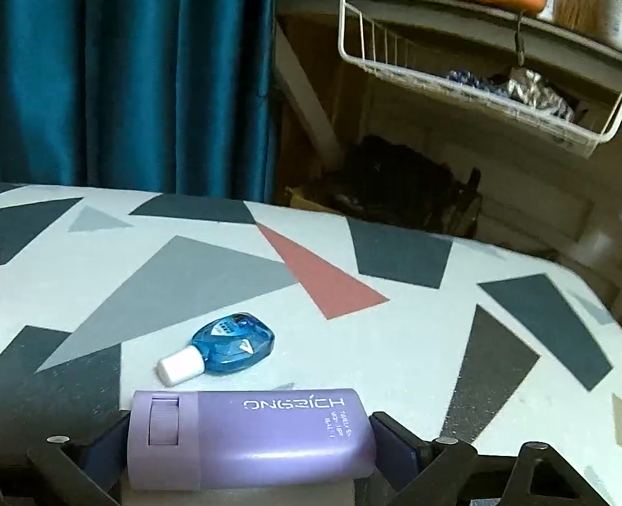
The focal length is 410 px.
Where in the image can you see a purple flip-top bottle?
(250, 441)

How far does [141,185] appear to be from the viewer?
1.476 feet

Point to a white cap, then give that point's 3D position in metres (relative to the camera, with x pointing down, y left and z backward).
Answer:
[181,365], at (0.048, 0.056, -0.170)

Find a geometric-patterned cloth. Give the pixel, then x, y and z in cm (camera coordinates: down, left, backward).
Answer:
(384, 287), at (2.3, -5.2, -29.2)

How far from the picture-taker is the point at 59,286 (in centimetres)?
23.2

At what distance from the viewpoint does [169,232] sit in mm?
319

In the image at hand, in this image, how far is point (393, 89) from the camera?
101.9 centimetres

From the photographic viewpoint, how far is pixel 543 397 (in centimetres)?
21.3

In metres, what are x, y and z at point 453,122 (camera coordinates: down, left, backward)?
(-0.330, -0.356, -0.958)

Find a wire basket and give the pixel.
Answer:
(483,82)

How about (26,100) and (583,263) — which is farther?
(583,263)

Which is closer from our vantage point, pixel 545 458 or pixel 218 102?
pixel 545 458

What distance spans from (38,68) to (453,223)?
29.28 inches

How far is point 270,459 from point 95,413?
0.321 ft

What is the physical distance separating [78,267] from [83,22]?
30.1 cm

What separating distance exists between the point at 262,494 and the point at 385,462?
5.6 cm

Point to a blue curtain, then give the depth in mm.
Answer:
(95, 53), 382 mm

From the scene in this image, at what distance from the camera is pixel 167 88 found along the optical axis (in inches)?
16.75

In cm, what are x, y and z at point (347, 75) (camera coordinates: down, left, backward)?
(-42.1, -9.7, -92.3)

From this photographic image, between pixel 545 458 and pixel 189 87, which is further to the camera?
pixel 189 87

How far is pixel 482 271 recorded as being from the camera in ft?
1.146

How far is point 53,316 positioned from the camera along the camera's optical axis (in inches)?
8.14
